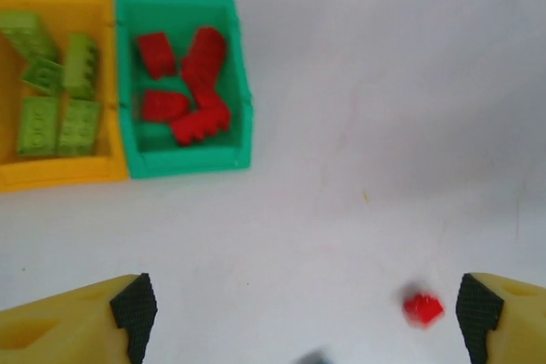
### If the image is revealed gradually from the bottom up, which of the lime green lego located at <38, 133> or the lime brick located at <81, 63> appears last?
the lime brick

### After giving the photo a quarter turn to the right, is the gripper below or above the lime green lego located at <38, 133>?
below

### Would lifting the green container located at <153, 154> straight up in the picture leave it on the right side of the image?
no

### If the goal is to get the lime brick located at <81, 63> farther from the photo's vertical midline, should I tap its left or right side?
right

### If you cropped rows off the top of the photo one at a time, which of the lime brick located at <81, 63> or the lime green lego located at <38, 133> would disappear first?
the lime brick

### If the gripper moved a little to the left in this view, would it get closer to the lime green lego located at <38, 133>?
yes

